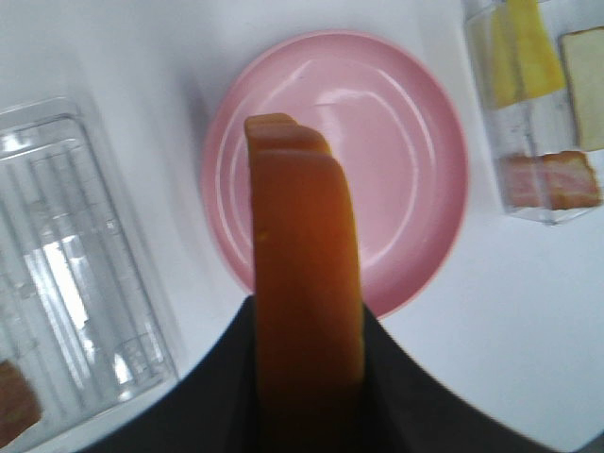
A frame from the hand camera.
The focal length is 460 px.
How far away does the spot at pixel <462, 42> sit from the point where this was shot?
40 cm.
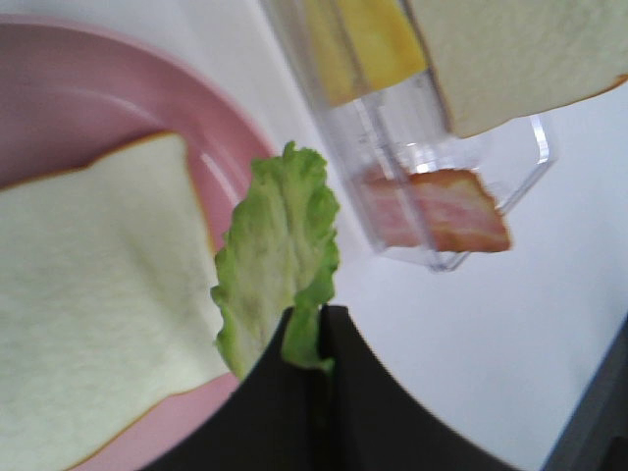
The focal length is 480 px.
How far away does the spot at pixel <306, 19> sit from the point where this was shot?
24 cm.
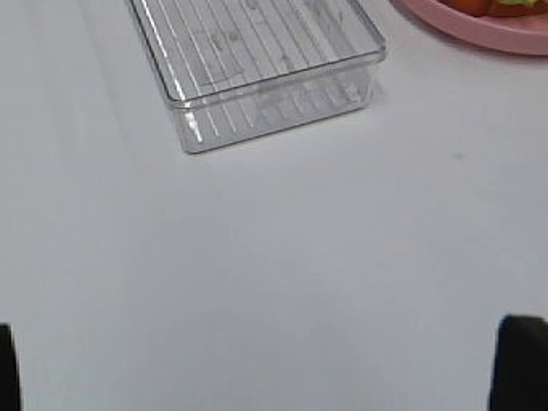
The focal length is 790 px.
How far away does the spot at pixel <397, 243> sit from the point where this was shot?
43 cm.
